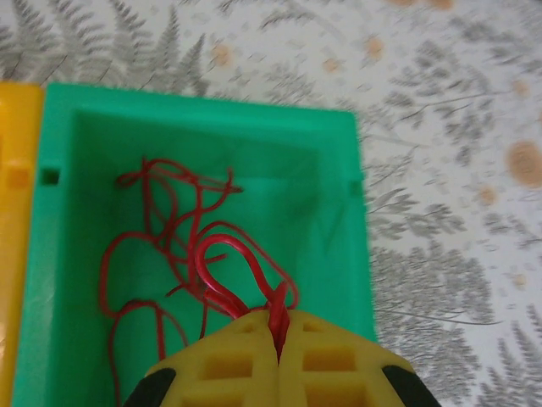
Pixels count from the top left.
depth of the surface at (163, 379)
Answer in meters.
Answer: 0.061 m.
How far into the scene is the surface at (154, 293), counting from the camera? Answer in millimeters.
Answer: 177 mm.
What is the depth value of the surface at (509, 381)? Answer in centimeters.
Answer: 22.3 cm.
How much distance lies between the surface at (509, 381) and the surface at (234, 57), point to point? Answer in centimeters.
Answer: 28.8 cm.
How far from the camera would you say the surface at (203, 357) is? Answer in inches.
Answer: 2.7 in.
